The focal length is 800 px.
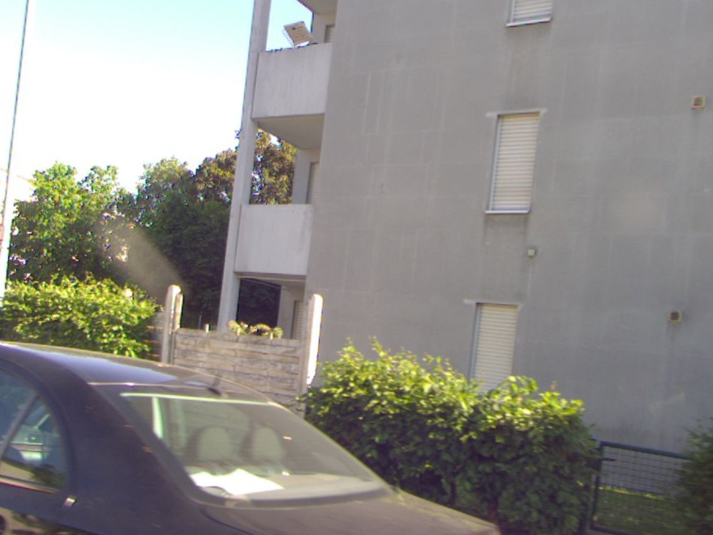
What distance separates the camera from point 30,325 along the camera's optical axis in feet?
31.4

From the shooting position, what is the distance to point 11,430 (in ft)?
10.9

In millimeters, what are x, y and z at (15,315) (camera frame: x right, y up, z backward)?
(-4252, -564, -9711)

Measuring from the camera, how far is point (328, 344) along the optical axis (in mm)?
13280

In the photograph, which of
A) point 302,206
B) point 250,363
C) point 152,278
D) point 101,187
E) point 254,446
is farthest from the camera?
point 101,187

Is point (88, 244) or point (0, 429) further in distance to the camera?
point (88, 244)

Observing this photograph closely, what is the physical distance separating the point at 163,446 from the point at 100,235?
1553 inches

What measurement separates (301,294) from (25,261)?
30950 mm

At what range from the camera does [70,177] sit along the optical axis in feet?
155

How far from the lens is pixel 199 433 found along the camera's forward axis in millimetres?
2785

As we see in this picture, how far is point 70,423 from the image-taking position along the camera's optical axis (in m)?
2.64

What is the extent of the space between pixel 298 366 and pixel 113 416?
535 cm

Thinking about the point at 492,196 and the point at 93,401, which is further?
the point at 492,196

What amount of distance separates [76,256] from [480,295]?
34.5 metres

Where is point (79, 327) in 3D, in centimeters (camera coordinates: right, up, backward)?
(-325, -67, -916)

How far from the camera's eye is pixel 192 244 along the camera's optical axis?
20.3 m

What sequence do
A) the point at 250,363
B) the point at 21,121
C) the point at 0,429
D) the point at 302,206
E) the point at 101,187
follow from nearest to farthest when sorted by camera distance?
the point at 0,429, the point at 250,363, the point at 21,121, the point at 302,206, the point at 101,187

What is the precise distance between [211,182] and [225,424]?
3883cm

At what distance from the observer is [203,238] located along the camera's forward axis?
20.4 metres

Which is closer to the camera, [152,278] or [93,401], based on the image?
[93,401]

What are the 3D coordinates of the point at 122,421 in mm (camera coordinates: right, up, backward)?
(-768, -480, -2537)

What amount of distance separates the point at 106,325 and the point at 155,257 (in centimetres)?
1162

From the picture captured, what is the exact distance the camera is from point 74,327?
30.5 ft
